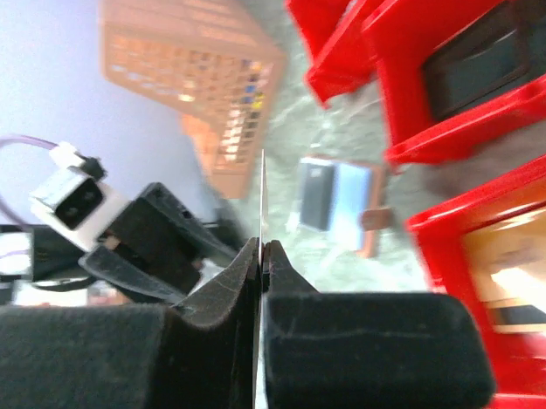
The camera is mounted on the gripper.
[request] Depth of pixel column 538, row 187 from the viewer, in centimeters? Roughly is fine. Leave out the unit.
[reply] 21
[request] Depth of pixel column 72, row 155 from the viewer, in centimeters? Roughly is fine. Leave out the unit.
[reply] 29
[request] Depth of pixel column 500, row 248 from the viewer, in centimeters? Roughly is fine. Leave out the unit.
[reply] 26
[request] Depth of pixel column 450, row 236 from the viewer, in centimeters? Roughly is fine. Leave out the unit.
[reply] 28
[request] Depth of pixel column 104, row 11 from the viewer, in centimeters? Roughly is fine. Leave out the unit.
[reply] 47
[request] Depth of pixel column 185, row 217 from the viewer, in centimeters? Roughly is fine. Leave out the unit.
[reply] 32
